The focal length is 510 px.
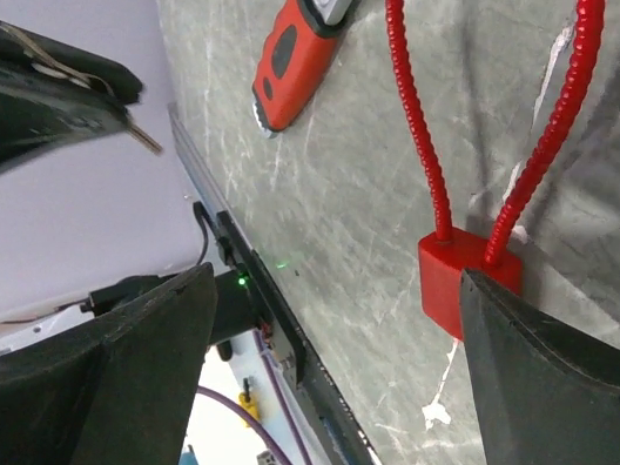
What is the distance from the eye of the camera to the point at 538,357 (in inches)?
3.16

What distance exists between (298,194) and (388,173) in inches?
4.70

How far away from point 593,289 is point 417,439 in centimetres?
18.2

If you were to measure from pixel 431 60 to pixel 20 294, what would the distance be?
0.77 meters

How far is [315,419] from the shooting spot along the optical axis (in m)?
0.48

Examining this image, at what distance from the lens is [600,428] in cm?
6.0

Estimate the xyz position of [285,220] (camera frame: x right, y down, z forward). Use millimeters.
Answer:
(-17, -9, 377)

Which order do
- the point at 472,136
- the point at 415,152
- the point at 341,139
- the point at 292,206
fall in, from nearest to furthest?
the point at 472,136
the point at 415,152
the point at 341,139
the point at 292,206

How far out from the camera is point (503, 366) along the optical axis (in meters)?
0.10

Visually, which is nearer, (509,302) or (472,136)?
(509,302)

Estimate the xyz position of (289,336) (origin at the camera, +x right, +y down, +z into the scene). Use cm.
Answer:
(-1.7, 8.9, 44.9)

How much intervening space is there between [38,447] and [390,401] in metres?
0.26

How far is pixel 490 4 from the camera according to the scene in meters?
0.13

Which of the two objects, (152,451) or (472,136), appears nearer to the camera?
(152,451)

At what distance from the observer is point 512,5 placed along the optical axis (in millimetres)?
127

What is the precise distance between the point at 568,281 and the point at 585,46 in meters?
0.07

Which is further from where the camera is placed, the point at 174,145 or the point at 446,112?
the point at 174,145

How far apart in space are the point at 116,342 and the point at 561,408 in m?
0.07

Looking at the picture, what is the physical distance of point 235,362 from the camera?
2.886 feet

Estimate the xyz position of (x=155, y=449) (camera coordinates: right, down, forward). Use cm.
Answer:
(-3.1, 4.4, 10.9)

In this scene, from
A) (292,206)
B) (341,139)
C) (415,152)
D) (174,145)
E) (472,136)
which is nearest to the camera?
(472,136)

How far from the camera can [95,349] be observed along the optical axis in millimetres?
88

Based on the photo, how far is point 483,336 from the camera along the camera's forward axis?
0.12 m
